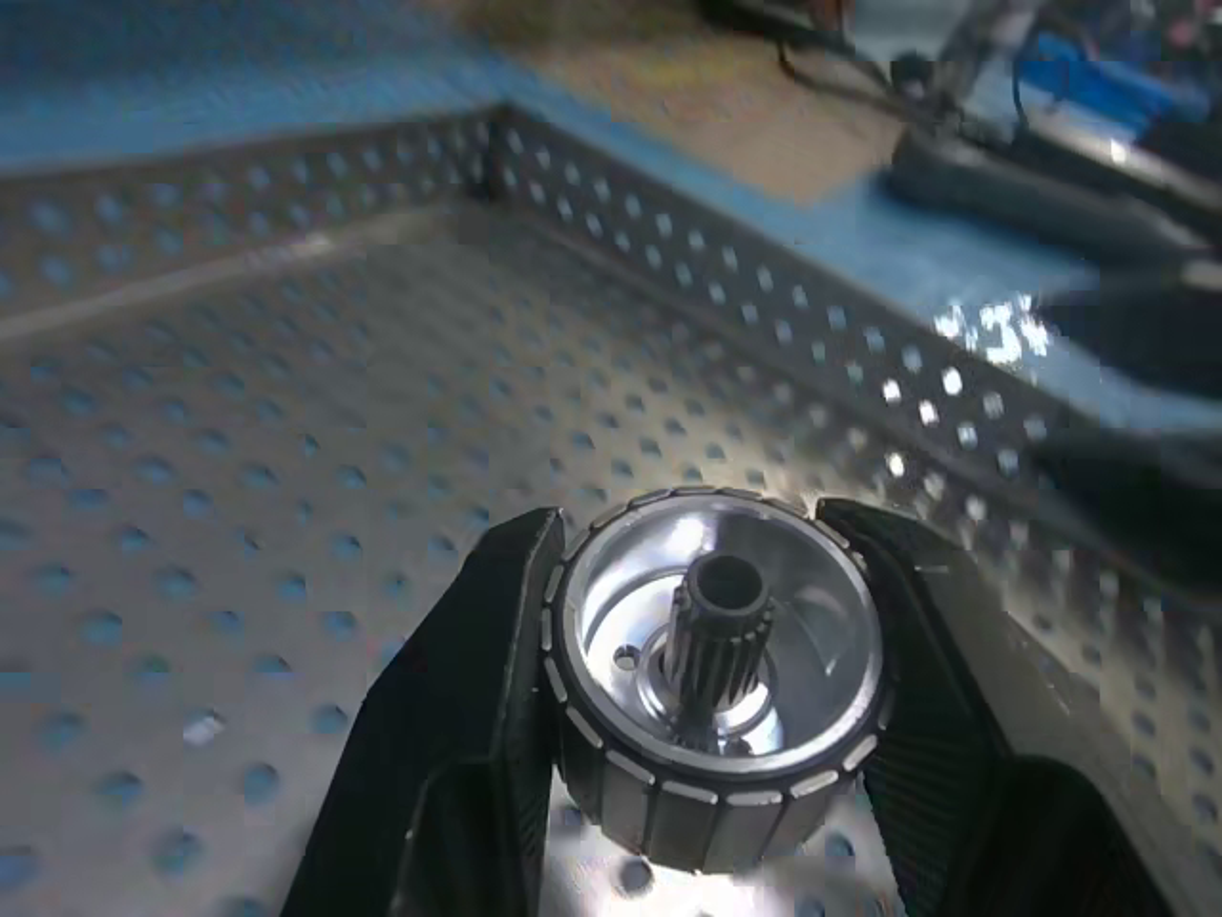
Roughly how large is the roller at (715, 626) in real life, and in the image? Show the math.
Physical span ≈ 4.3 cm
Edge pixels: (715, 493), (715, 872)
Span in pixels = 872 − 493 = 379 px
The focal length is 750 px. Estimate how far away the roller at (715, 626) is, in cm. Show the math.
Depth = focal length × physical span ÷ span in pixels = 750 × 4.3 ÷ 379 = 8.5 cm
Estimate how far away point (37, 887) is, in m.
0.10
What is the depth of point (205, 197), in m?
0.22
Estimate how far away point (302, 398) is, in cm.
19.1
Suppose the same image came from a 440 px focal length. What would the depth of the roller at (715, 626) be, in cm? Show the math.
Depth = focal length × physical span ÷ span in pixels = 440 × 4.3 ÷ 379 = 5.0 cm
